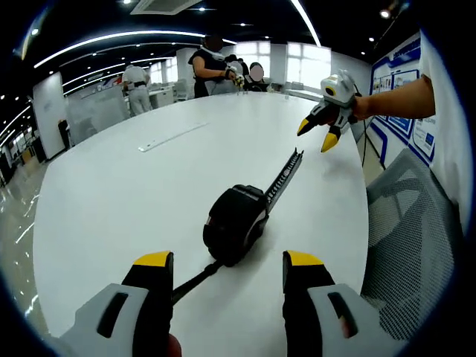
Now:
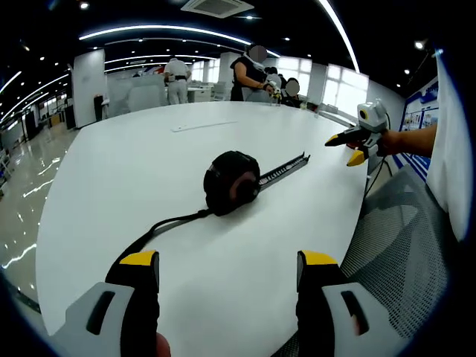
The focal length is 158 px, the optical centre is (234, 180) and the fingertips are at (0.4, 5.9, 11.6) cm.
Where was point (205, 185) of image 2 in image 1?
[206, 240]
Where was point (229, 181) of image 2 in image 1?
[240, 233]
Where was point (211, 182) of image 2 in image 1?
[214, 236]
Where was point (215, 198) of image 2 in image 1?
[223, 251]
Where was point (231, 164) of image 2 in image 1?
[236, 210]
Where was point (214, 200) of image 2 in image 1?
[222, 252]
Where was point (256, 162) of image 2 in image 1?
[262, 195]
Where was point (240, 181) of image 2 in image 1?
[253, 226]
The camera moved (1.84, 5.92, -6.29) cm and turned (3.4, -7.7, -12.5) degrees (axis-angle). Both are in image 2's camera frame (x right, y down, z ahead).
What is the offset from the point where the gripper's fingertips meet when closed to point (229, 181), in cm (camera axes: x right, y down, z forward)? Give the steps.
Same point in image 1: (240, 233)
Lens distortion: small
Corrected for the turn = (240, 233) rotated by (-3.4, 7.7, 12.5) degrees = (249, 247)
Shift in y = 247 − 181 = 66 px
Pixels from centre = 247 − 180 = 67 px
Depth = (focal length × move down − pixels from centre × move ahead) ÷ shift = (158 × 5.92 − 67 × (-6.29)) ÷ 66 = (935.36 − (-421.43)) ÷ 66 = 1356.79 ÷ 66 = 20.6 cm
Right of the camera = (x − centre x) × depth ÷ focal length = (229 − 234) × 20.6 ÷ 158 = -0.7 cm
Down from the camera = (y − centre y) × depth ÷ focal length = (181 − 180) × 20.6 ÷ 158 = 0.1 cm
From the fingertips = (right, down, depth) − fingertips = (-0.7, 0.1, 20.6) − (0.4, 5.9, 11.6) = (-1.1, -5.8, 9.0) cm
Is that point where the fingertips would close? no
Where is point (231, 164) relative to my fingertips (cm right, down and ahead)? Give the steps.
Same point in image 1: (236, 210)
Lens distortion: small
Corrected for the turn = (236, 210) rotated by (-3.4, 7.7, 12.5) degrees = (250, 222)
Shift in y = 222 − 164 = 58 px
Pixels from centre = 222 − 180 = 42 px
Depth = (focal length × move down − pixels from centre × move ahead) ÷ shift = (158 × 5.92 − 42 × (-6.29)) ÷ 58 = (935.36 − (-264.18)) ÷ 58 = 1199.54 ÷ 58 = 20.7 cm
Right of the camera = (x − centre x) × depth ÷ focal length = (231 − 234) × 20.7 ÷ 158 = -0.4 cm
Down from the camera = (y − centre y) × depth ÷ focal length = (164 − 180) × 20.7 ÷ 158 = -2.1 cm
From the fingertips = (right, down, depth) − fingertips = (-0.4, -2.1, 20.7) − (0.4, 5.9, 11.6) = (-0.8, -8.0, 9.1) cm
Is that point where the fingertips would close? no
